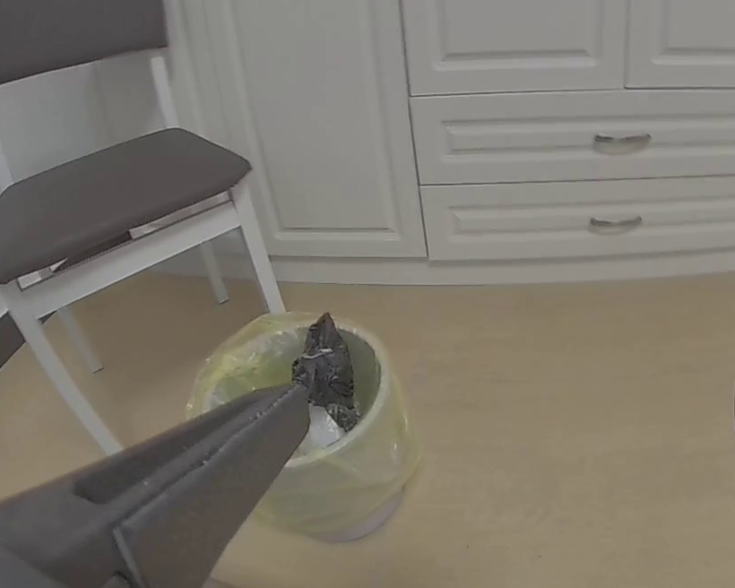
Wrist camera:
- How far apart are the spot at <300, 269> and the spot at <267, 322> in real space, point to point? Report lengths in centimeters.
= 49.0
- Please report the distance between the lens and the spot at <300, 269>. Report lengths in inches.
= 45.4
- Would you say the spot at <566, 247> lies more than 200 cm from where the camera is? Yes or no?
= no
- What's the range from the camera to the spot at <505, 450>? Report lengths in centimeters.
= 71.6
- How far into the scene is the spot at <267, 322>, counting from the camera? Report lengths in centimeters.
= 67.4
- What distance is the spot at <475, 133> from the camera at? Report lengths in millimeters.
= 807
